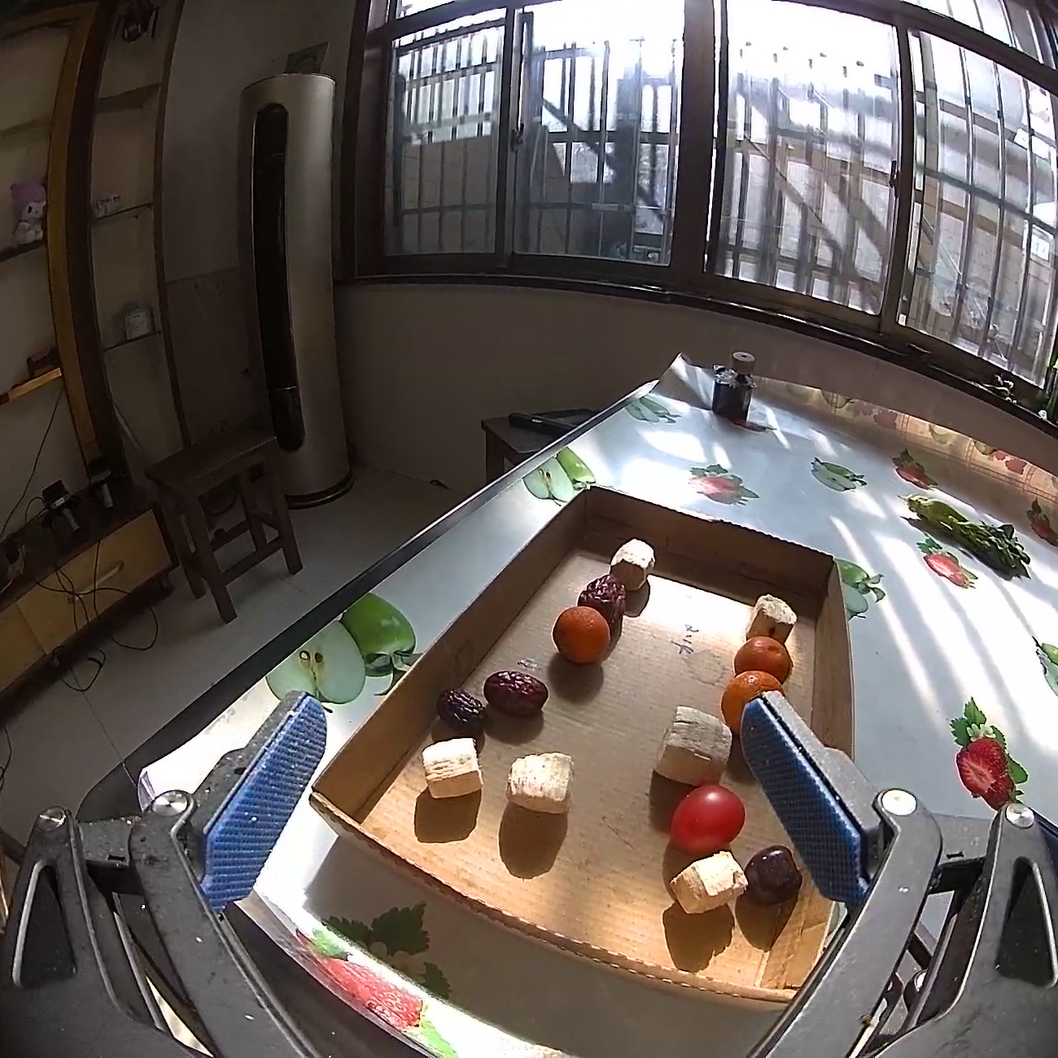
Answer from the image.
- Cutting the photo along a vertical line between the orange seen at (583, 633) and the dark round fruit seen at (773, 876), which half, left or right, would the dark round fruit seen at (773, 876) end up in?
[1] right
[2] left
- 1
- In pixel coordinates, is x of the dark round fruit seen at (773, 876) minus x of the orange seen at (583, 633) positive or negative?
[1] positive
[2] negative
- 1
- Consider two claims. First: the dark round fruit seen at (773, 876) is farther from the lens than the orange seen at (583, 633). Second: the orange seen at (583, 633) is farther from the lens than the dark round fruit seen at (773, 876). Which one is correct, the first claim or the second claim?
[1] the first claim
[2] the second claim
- 2
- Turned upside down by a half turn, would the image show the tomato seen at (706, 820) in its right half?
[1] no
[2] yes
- 1
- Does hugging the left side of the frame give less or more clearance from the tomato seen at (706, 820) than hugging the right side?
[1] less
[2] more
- 2
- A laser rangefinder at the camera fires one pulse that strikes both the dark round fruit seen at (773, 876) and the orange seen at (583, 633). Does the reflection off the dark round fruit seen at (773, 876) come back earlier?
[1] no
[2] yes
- 2
